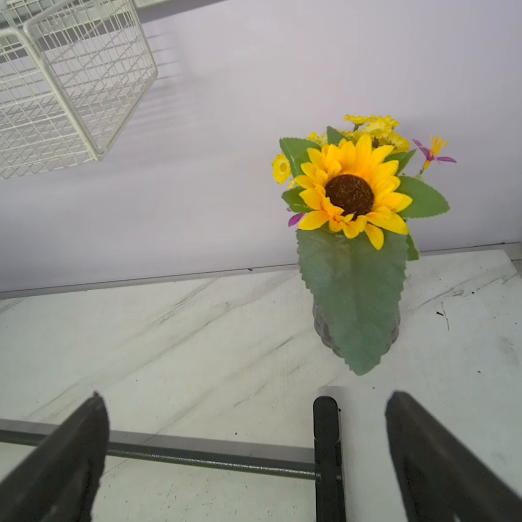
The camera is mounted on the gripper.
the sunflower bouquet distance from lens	23.6 centimeters
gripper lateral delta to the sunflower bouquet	7.6 centimeters right
